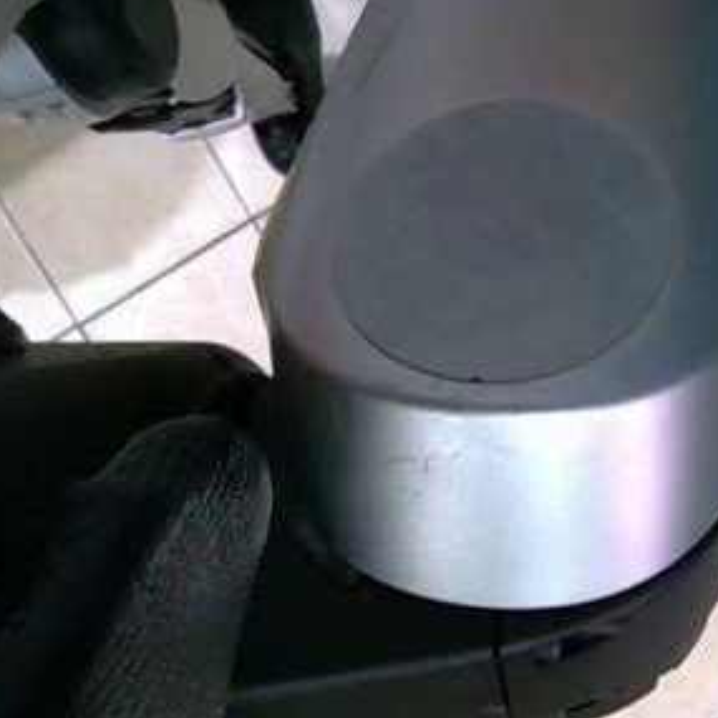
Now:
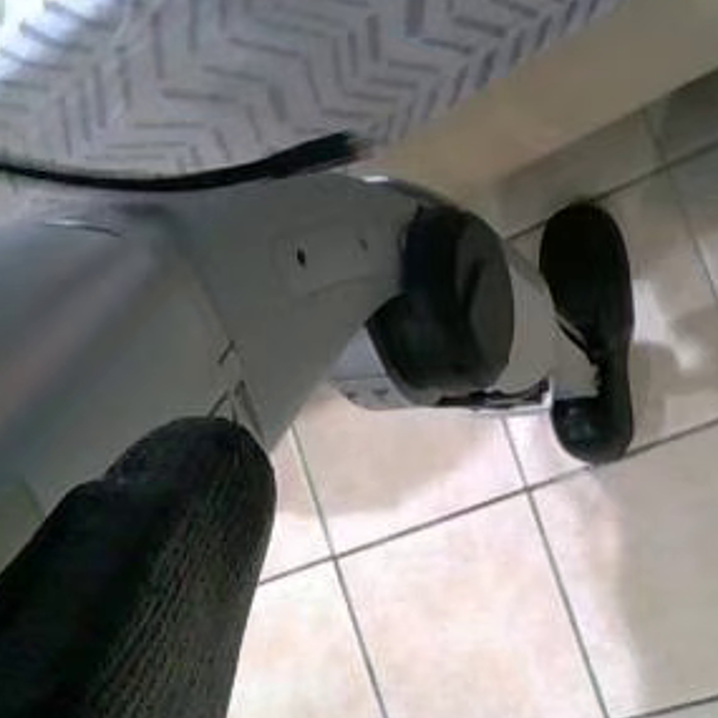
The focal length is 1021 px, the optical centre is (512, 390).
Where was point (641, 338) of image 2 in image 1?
[329, 50]
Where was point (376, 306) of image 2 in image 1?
[24, 9]
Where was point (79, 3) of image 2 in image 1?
out of view
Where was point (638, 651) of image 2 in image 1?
hidden
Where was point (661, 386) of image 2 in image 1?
hidden
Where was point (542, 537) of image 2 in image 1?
hidden
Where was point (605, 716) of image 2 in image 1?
hidden
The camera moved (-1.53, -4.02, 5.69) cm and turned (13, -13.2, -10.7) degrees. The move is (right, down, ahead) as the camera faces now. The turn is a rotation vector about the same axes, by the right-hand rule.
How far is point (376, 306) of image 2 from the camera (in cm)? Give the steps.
Same point in image 1: (24, 9)
Lens distortion: small
Corrected for the turn = (24, 9) rotated by (-13, 13.2, 10.7) degrees = (355, 221)
Parallax in y = 221 − 306 = -85 px
Pixels from centre = 221 − 390 = -169 px
Depth = (focal length × move down − pixels from centre × move ahead) ÷ parallax = (1021 × (-4.02) − (-169) × 5.69) ÷ (-85) = (-4104.42 − (-961.61)) ÷ (-85) = -3142.81 ÷ (-85) = 37.0 cm
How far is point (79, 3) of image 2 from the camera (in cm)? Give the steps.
Same point in image 1: out of view, so can't triangulate
Depth ≈ 33.5 cm
